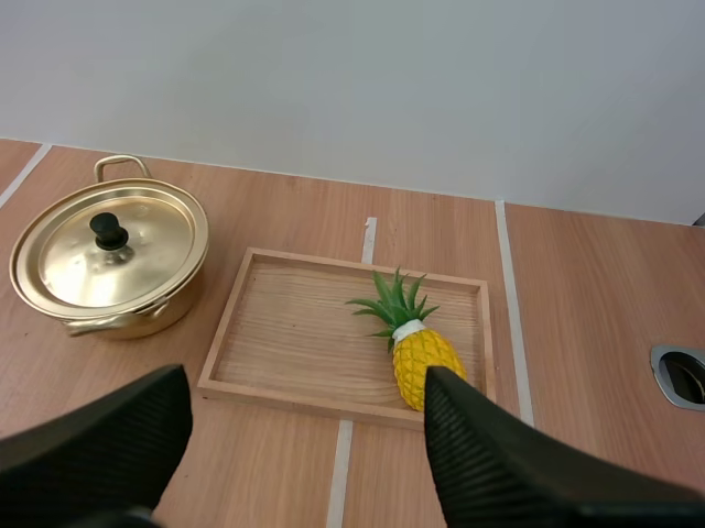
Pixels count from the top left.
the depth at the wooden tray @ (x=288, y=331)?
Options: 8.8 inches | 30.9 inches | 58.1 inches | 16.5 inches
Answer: 16.5 inches
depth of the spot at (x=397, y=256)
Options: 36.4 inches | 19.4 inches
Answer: 19.4 inches
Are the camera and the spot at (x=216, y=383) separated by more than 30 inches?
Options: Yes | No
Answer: No
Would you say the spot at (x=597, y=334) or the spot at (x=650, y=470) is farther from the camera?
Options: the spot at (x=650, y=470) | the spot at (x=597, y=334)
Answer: the spot at (x=597, y=334)
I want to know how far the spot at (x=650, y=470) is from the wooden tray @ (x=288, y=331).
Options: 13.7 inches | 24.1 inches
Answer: 13.7 inches
